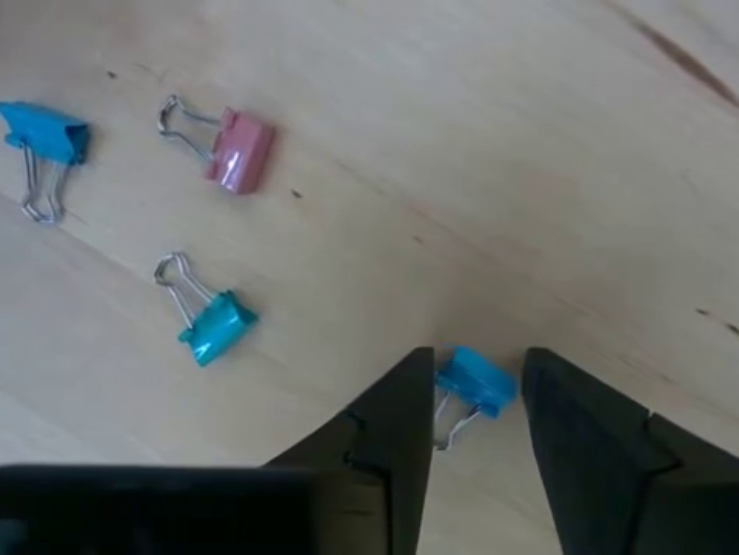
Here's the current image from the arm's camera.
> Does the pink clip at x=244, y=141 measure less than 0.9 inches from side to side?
yep
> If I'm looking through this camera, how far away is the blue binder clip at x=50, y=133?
~9.2 centimeters
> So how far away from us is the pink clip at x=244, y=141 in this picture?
~9.0 centimeters
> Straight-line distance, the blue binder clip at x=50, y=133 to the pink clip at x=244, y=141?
~3.8 centimeters
